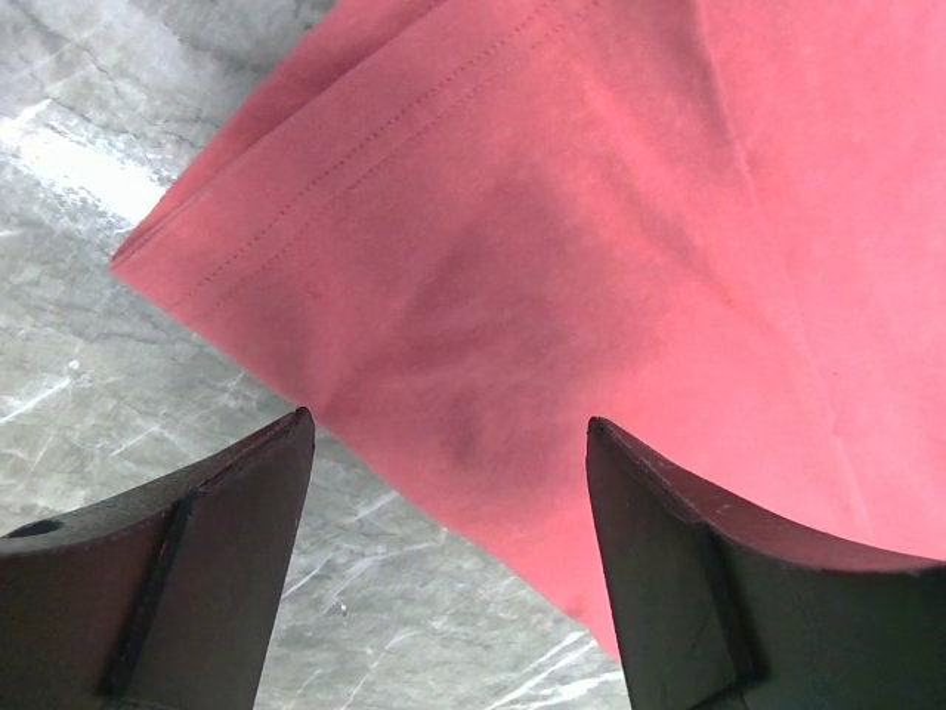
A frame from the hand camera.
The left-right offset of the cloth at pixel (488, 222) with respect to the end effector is 1cm right.
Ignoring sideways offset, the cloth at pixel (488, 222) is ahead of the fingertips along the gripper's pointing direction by 5cm.
